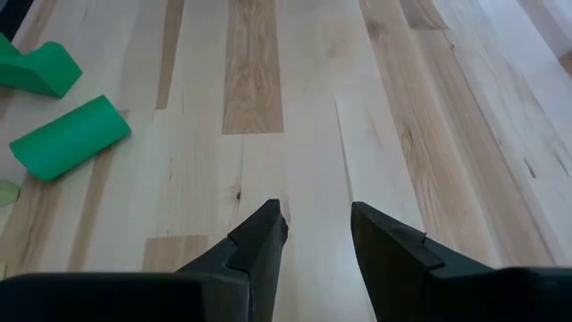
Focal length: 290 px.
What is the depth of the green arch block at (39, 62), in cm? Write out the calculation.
Actual size ≈ 3.8 cm
Edge pixels: (34, 93), (42, 44)
Apparent size = √((42 - 34)² + (93 - 44)²) = 50 px
Distance from the camera = focal length × actual size / apparent size = 290 × 3.8 / 50 = 22.0 cm
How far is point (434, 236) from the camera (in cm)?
18.6
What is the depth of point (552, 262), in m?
0.182
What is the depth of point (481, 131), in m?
0.228
